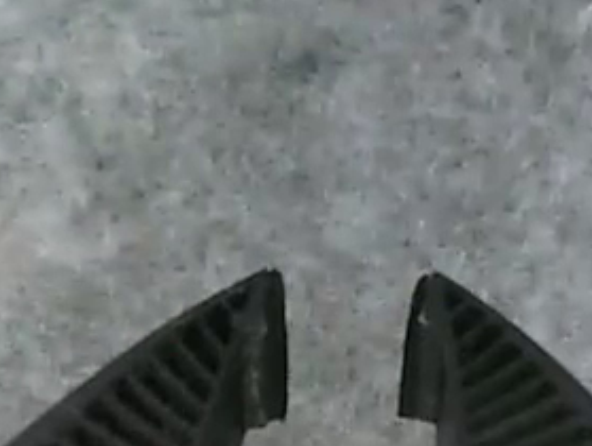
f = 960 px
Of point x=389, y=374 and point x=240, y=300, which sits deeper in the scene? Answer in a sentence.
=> Out of point x=389, y=374 and point x=240, y=300, the one further from the camera is point x=389, y=374.
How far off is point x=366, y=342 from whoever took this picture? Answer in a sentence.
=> From the lens, point x=366, y=342 is about 149mm away.
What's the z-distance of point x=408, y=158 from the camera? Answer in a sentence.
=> Point x=408, y=158 sits 143mm from the camera.
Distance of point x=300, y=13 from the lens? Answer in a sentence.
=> The range from the camera to point x=300, y=13 is 139mm.
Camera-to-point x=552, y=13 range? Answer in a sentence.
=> Relative to the camera, point x=552, y=13 sits at a depth of 137mm.
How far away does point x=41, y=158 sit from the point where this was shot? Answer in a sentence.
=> The camera's distance to point x=41, y=158 comes out to 145mm.
